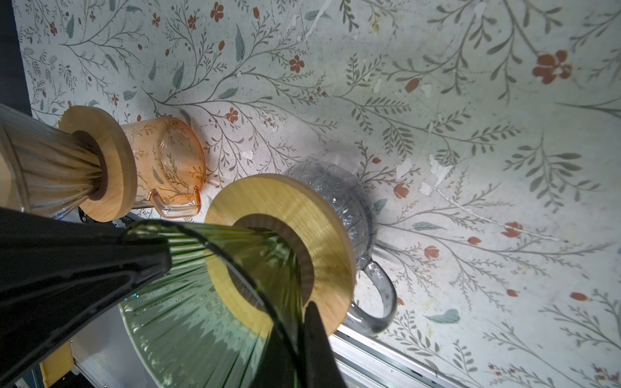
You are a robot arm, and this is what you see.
The scene depth at pixel (430, 348) is 208 mm.
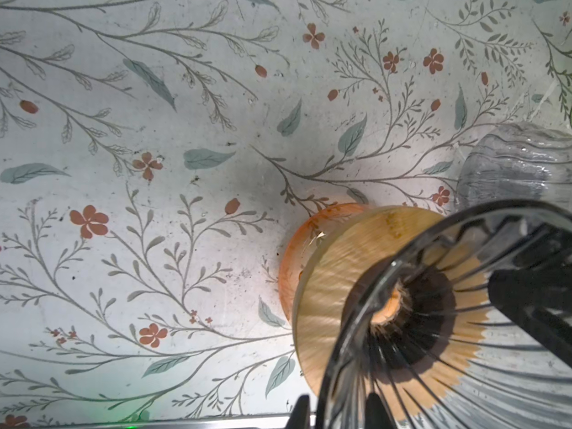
The scene depth at pixel (393, 175) is 231 mm.
